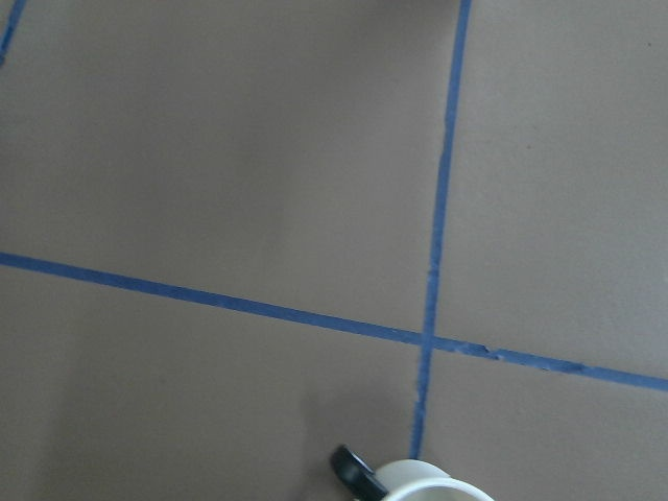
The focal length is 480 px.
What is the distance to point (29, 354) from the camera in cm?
36.9

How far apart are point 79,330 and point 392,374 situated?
0.246 metres

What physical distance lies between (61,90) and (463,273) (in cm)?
37.9

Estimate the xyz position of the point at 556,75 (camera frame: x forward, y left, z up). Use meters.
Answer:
(0.452, -0.208, 0.165)

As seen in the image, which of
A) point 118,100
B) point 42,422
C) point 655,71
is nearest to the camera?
point 42,422

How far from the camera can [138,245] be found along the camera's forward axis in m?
0.392

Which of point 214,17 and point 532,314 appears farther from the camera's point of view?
point 214,17

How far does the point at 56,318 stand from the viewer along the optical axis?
0.376m

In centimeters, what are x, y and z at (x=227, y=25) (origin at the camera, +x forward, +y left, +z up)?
(44.1, 9.7, 20.7)

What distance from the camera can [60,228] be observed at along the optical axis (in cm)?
39.1

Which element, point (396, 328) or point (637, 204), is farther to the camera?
point (637, 204)

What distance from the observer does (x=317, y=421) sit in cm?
37.2

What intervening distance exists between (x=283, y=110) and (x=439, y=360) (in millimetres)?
251

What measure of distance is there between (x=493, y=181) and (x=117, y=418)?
1.182 feet

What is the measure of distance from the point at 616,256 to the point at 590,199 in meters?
0.054

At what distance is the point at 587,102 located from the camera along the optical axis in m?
0.447

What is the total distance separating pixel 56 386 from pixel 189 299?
0.381 feet

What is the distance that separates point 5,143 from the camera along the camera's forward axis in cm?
40.3

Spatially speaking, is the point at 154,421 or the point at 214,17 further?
the point at 214,17

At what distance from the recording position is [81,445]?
0.358 metres

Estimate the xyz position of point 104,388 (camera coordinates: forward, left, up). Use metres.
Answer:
(0.367, 0.174, -0.103)

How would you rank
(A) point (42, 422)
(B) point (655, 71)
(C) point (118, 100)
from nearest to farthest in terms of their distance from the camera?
(A) point (42, 422)
(C) point (118, 100)
(B) point (655, 71)

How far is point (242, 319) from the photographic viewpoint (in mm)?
385
